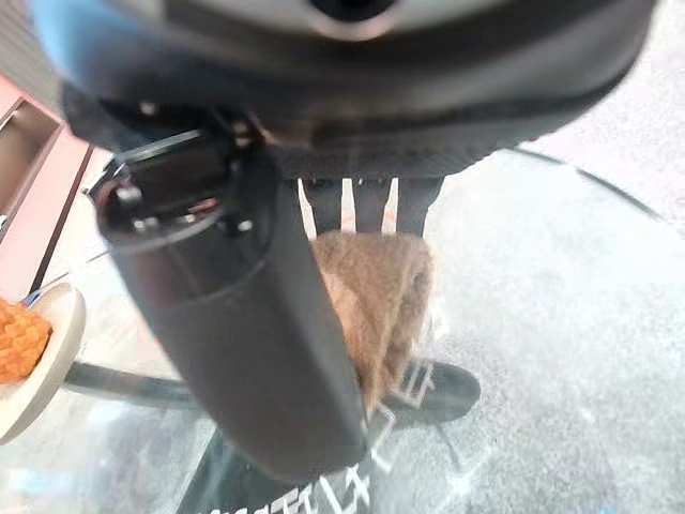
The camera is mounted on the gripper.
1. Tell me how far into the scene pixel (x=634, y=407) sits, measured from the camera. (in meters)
0.360 m
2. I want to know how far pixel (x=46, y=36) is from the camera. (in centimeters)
3.8 cm
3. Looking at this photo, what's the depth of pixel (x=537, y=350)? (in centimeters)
43.3 cm
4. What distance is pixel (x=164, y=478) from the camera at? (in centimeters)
66.2 cm
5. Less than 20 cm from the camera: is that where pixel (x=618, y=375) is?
No
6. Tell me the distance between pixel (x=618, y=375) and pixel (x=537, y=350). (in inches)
3.4 in
